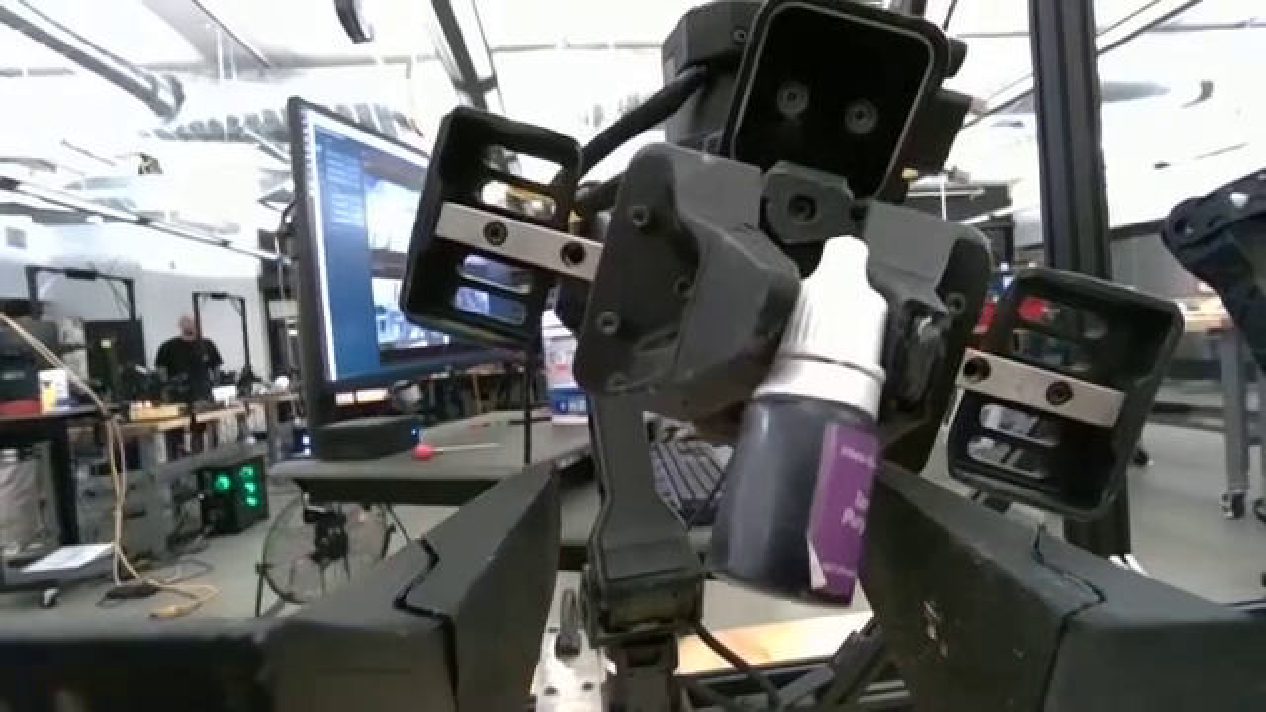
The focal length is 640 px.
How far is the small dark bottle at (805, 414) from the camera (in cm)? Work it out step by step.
Physical span ≈ 1.6 cm
Edges: (750, 403), (875, 430)
Span in the image = √((875 - 750)² + (430 - 403)²) = 128 px
Distance from the camera = focal length · physical span / span in the image = 640 · 1.6 / 128 = 8.0 cm
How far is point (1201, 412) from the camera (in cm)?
379.4
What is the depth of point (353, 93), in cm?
413.3
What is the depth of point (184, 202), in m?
4.723
